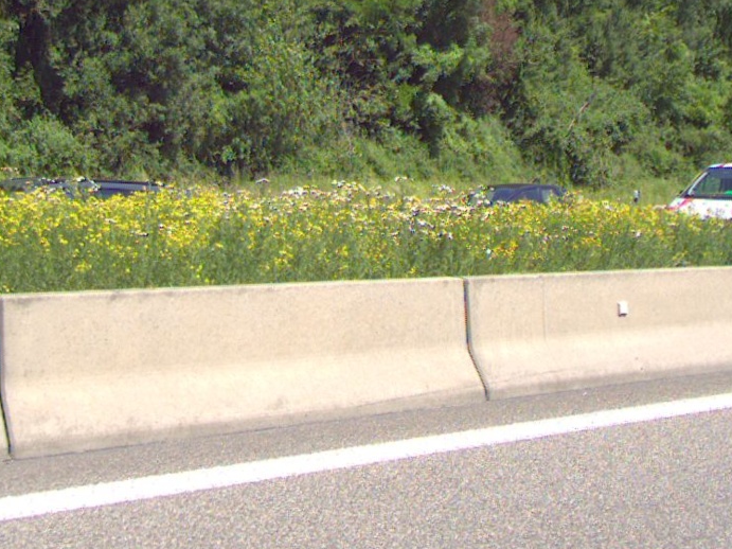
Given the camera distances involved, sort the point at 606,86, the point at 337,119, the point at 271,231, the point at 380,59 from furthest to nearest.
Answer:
the point at 606,86, the point at 380,59, the point at 337,119, the point at 271,231

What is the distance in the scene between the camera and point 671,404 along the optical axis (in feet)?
25.2

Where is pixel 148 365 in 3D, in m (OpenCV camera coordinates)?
(-1.27, 0.51, 6.03)

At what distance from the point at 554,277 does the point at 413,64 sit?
40.7 m

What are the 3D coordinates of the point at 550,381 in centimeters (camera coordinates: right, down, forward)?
(130, 73, 804)

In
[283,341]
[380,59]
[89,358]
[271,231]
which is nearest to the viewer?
[89,358]

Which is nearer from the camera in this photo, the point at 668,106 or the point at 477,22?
the point at 477,22

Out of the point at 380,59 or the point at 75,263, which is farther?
the point at 380,59

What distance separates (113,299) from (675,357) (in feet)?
16.5

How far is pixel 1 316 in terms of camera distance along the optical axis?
5.47 metres

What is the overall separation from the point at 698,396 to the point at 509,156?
41.0 meters

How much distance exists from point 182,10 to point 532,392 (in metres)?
32.8

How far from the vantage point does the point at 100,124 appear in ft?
115

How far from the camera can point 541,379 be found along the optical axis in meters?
7.98

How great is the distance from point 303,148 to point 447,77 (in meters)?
9.39

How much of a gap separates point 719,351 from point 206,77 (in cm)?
2953

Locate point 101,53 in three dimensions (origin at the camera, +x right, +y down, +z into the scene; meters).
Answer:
(-9.27, -7.43, 35.35)

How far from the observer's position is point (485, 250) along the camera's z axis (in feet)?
27.3

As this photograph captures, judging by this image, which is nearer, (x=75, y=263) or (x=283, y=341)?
(x=75, y=263)

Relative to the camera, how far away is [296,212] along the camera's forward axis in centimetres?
790

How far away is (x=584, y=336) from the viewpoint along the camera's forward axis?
849 cm

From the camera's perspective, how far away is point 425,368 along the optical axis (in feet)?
24.1

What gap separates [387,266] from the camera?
787 cm
